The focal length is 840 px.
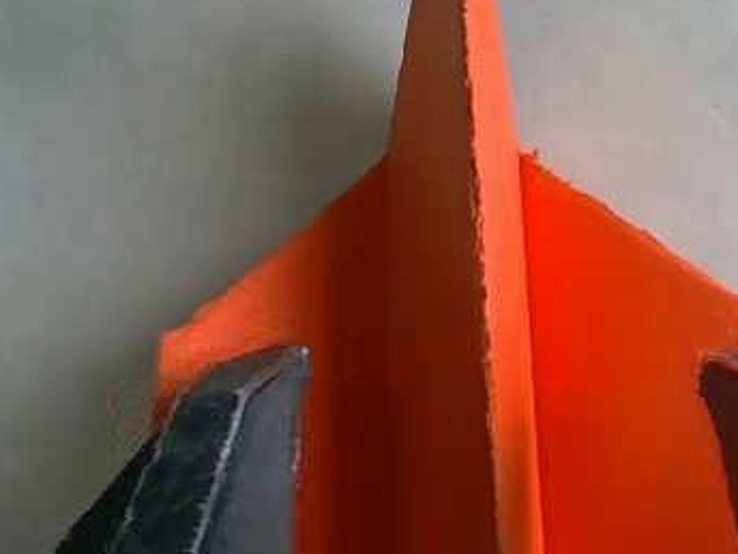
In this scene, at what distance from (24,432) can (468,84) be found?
8.7 centimetres

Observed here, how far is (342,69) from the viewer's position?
0.510 ft

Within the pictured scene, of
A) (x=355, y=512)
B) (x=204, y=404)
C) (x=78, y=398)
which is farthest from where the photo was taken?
(x=78, y=398)

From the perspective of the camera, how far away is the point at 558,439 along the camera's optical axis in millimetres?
112

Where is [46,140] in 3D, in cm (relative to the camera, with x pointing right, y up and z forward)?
(-5.6, 2.4, 15.2)

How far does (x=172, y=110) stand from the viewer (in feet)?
0.503

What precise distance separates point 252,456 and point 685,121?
11.1 cm

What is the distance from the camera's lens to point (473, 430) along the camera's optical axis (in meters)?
0.091

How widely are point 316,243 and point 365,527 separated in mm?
43

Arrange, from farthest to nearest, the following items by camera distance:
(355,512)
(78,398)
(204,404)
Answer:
(78,398) > (355,512) > (204,404)

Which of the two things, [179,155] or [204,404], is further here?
[179,155]

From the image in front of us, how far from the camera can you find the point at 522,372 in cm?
10.0

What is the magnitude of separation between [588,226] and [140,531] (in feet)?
0.281

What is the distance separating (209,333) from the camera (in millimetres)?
116

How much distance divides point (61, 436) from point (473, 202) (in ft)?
0.254

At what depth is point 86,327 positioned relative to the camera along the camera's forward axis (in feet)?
0.460

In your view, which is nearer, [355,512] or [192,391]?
[192,391]

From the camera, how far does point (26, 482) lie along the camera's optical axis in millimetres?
132

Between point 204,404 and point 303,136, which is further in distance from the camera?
point 303,136

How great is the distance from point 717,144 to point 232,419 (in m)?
0.112

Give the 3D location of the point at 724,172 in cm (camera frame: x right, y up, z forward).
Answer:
(6.4, 1.9, 14.7)

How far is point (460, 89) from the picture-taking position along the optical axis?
0.104 m

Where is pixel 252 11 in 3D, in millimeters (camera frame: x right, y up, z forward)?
(-22, 50, 160)
